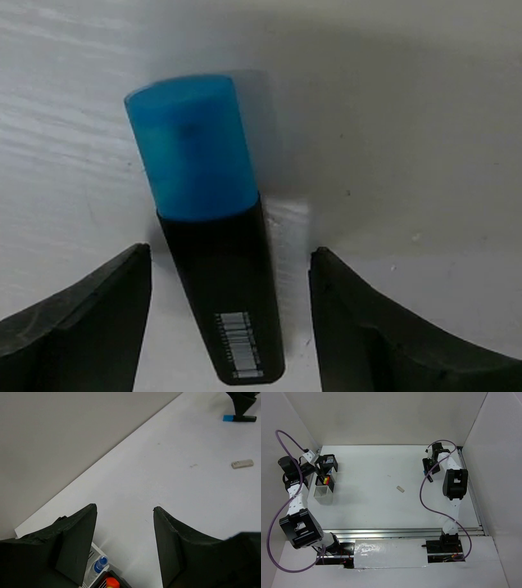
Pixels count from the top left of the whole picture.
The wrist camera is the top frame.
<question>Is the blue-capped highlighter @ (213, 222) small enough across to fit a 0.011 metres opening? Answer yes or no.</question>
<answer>no</answer>
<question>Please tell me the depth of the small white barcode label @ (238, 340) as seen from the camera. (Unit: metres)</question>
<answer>0.153 metres from the camera.</answer>
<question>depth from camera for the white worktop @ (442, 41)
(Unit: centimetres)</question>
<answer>Its depth is about 11.3 centimetres.</answer>
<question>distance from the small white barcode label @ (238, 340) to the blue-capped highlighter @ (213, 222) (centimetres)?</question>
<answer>4.7 centimetres or so.</answer>
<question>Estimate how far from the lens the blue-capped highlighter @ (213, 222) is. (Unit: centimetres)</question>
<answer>Around 12.5 centimetres.</answer>
